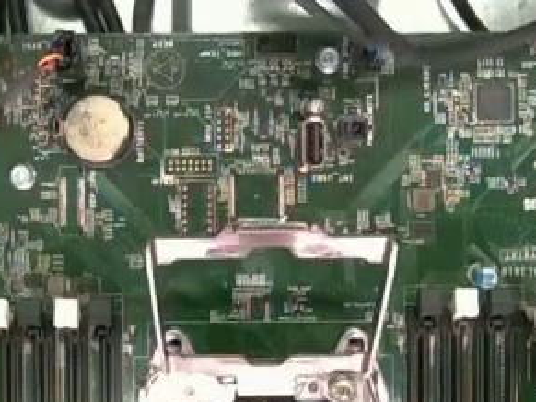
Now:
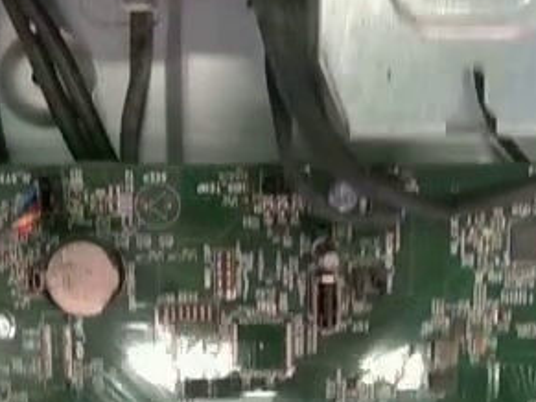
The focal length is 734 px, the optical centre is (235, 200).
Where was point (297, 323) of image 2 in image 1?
[288, 175]
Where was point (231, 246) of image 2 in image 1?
[229, 105]
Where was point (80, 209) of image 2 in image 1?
[96, 72]
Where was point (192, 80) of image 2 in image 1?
out of view
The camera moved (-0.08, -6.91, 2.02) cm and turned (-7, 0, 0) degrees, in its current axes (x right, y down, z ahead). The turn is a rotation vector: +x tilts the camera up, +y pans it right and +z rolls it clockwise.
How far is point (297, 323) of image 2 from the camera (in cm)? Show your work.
Same point in image 1: (288, 175)
Lens distortion: small
Without the rotation = (288, 175) rotated by (7, 0, 0) degrees = (289, 84)
Parallax in y = 84 - 323 = -239 px
Pixels from centre = 84 - 200 = -116 px
Depth = (focal length * move down - pixels from centre * move ahead) / parallax = (734 * (-6.91) - (-116) * 2.02) / (-239) = (-5071.94 - (-234.32)) / (-239) = -4837.62 / (-239) = 20.2 cm
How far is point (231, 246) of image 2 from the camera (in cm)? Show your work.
Same point in image 1: (229, 105)
Lens distortion: small
Without the rotation = (229, 105) rotated by (7, 0, 0) degrees = (229, 12)
Parallax in y = 12 - 246 = -234 px
Pixels from centre = 12 - 200 = -188 px
Depth = (focal length * move down - pixels from centre * move ahead) / parallax = (734 * (-6.91) - (-188) * 2.02) / (-234) = (-5071.94 - (-379.76)) / (-234) = -4692.18 / (-234) = 20.1 cm
